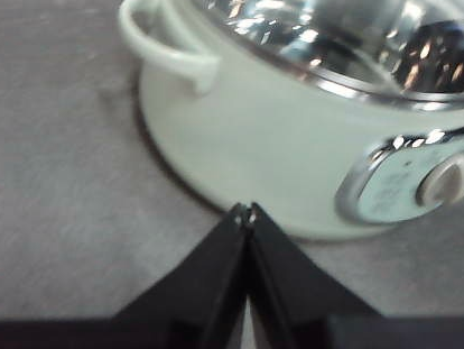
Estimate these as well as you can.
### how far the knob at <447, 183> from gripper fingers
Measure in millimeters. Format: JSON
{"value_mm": 207}

